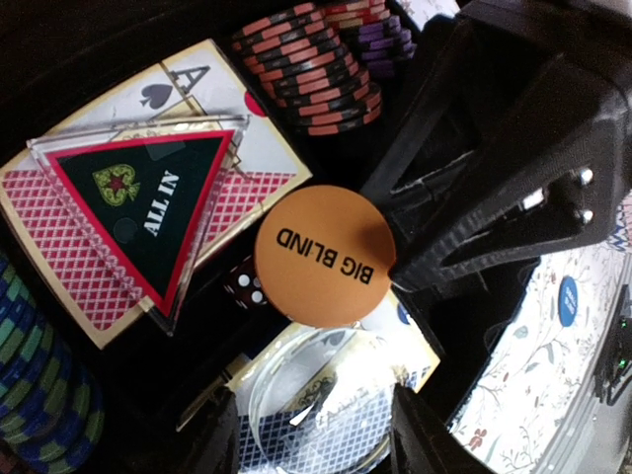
Measured only along the gripper's pointing direction, how far away from the fingertips is the orange BIG BLIND disc?
(A) 4 cm (B) 2 cm (C) 5 cm (D) 7 cm
(A)
how do i move the hand so it points straight at the orange BIG BLIND disc, left/right and up/down
(A) 0 cm right, 4 cm down (B) 0 cm right, 4 cm up
(B)
